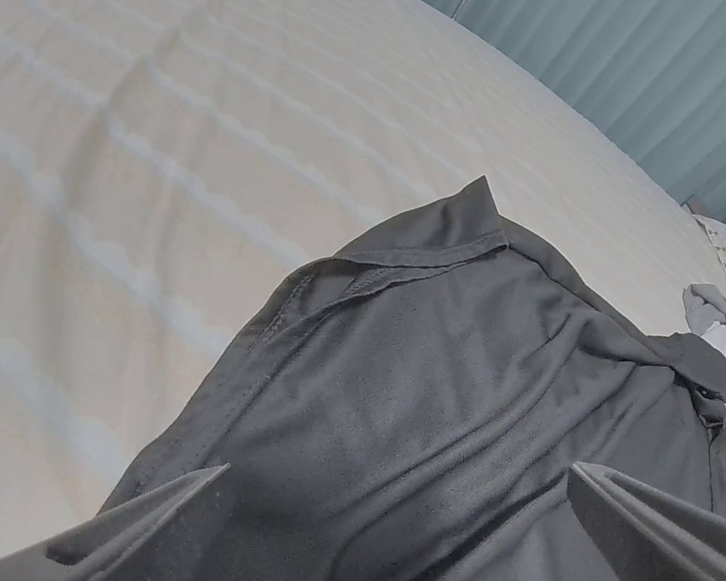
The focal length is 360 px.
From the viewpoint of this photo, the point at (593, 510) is 6.7 cm away.
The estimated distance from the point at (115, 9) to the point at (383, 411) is 50.7 cm.
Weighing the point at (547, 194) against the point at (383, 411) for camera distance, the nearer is the point at (383, 411).
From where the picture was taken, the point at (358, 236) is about 25.3 cm away.
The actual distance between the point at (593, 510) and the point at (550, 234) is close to 38.3 cm.
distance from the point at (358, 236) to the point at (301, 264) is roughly 4.6 cm
